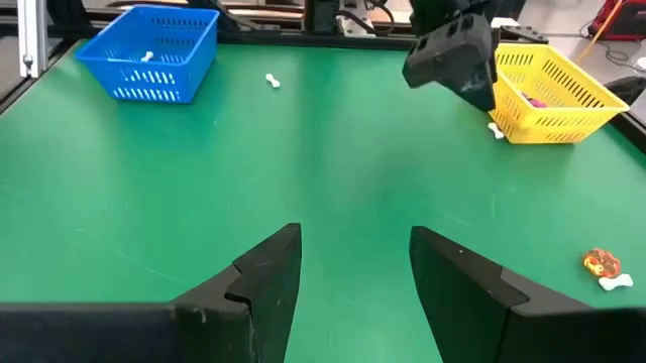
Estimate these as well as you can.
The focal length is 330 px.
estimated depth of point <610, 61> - 100.3 inches
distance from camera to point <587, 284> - 9.9 inches
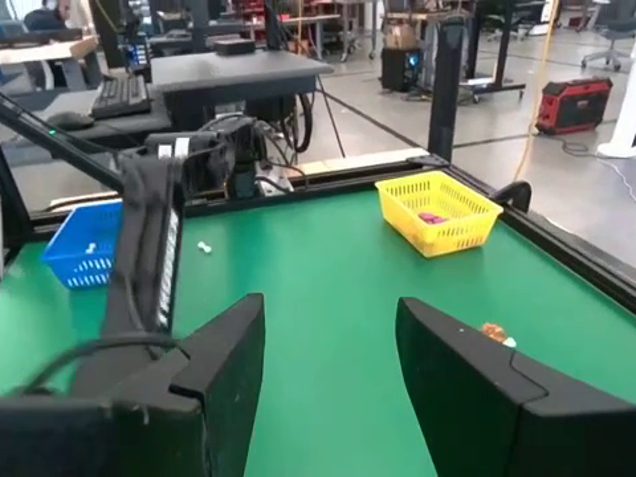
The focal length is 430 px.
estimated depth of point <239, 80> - 41.6 inches
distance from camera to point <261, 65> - 45.9 inches
